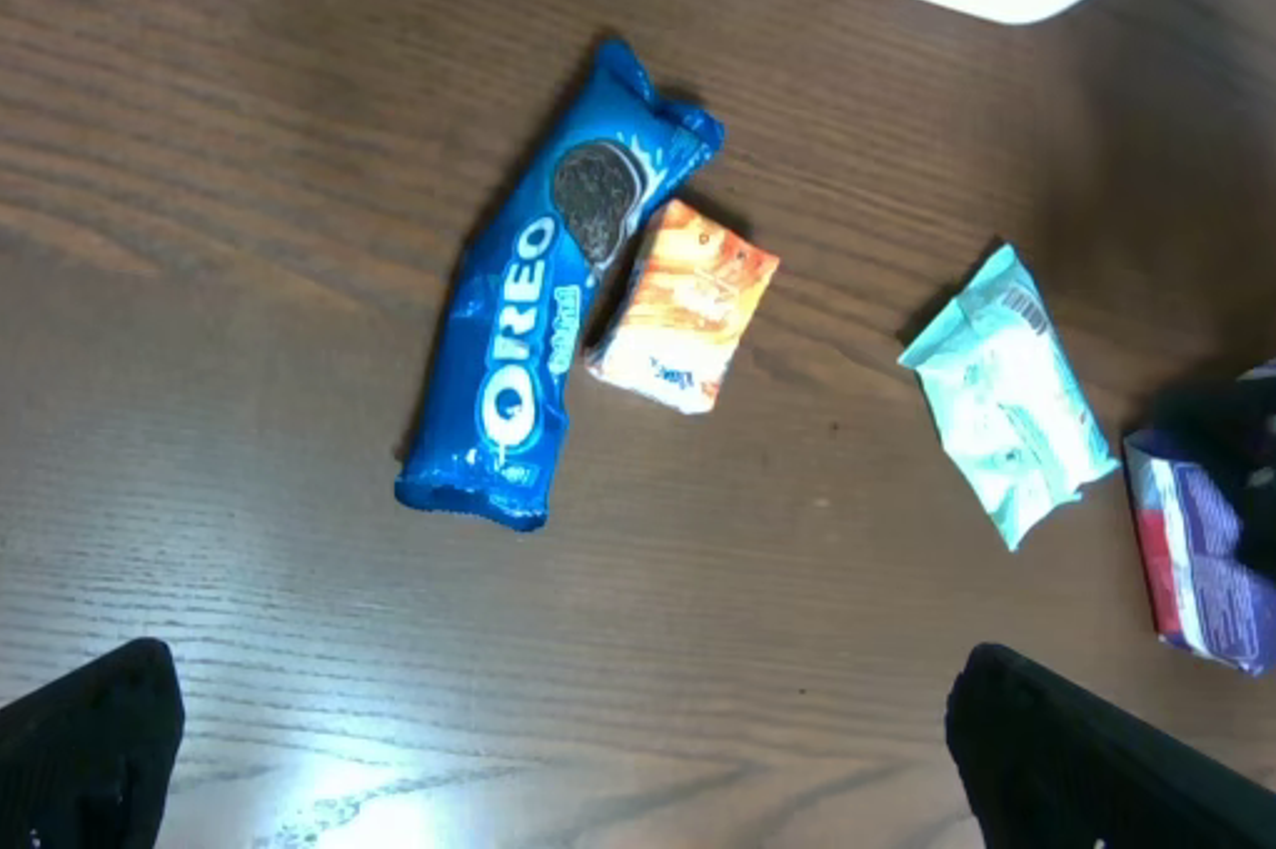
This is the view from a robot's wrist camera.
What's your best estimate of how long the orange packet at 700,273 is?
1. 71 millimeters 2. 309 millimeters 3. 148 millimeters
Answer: 1.
